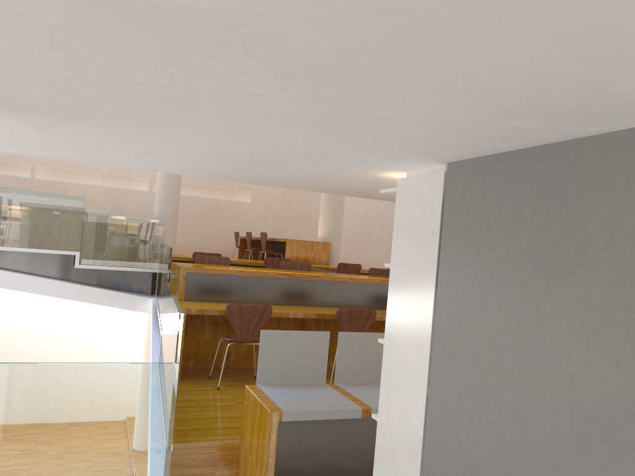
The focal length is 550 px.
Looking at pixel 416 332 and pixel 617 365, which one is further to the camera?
pixel 416 332

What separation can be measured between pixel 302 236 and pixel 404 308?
1055 centimetres

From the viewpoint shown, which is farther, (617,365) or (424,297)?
(424,297)

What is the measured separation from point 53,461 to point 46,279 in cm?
507

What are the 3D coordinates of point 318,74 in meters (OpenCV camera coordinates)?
(0.00, -0.33, 1.12)

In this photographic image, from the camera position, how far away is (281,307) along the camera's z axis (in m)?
5.22

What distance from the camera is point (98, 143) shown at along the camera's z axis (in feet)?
7.46

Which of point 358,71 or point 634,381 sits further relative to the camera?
point 634,381

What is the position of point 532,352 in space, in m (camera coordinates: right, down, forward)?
(0.61, 0.33, 1.56)

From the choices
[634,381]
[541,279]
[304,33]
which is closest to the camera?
[304,33]

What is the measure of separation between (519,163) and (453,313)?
56cm

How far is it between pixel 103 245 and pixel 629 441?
7407 mm

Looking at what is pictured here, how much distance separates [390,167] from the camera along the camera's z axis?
2253 mm

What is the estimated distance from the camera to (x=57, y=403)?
2831mm

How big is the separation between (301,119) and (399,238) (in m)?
0.93

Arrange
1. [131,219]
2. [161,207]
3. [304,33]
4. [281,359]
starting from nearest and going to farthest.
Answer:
[304,33] < [281,359] < [131,219] < [161,207]

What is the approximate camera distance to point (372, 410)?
304 cm

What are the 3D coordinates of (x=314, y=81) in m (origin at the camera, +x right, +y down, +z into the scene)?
(-0.01, -0.33, 1.17)

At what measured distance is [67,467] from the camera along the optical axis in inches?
112

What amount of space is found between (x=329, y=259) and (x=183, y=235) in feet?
13.5

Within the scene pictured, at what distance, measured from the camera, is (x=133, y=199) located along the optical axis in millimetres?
11337

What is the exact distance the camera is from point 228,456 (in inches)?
129

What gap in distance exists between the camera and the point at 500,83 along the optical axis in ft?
3.54
